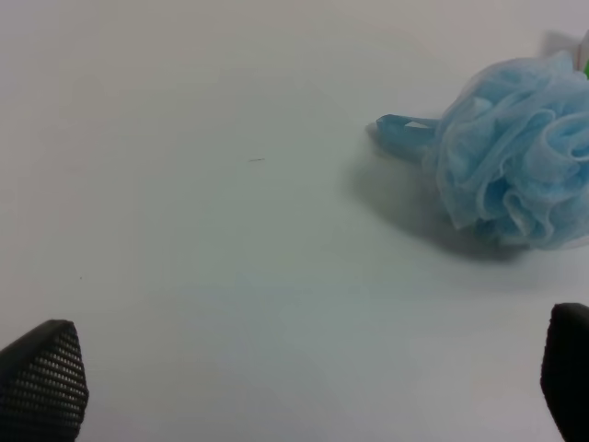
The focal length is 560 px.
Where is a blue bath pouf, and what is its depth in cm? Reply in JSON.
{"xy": [515, 152], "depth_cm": 34.0}
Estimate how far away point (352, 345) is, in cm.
37.5
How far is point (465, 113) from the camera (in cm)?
36.8
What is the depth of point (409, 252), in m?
0.415
